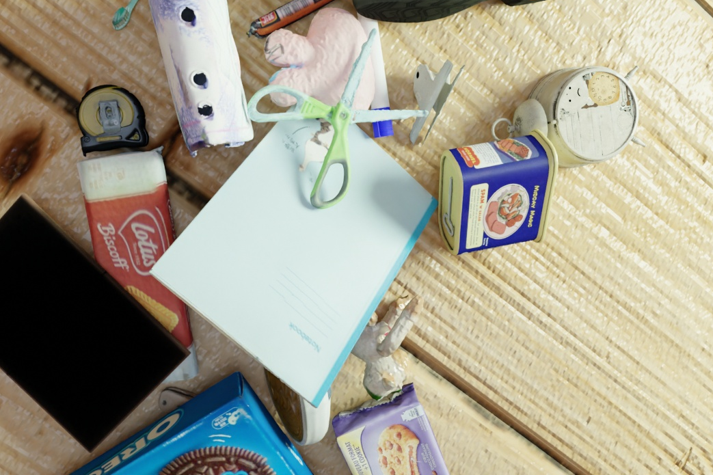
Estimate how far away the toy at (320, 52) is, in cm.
58.8
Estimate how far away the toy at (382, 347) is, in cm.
61.0
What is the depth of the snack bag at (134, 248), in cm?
59.8
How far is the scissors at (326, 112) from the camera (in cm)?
56.3
